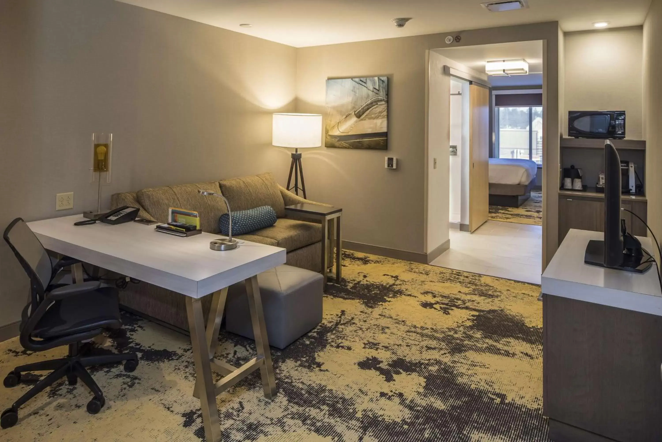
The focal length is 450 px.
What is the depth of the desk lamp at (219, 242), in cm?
231.1
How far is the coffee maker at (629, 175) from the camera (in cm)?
397.7
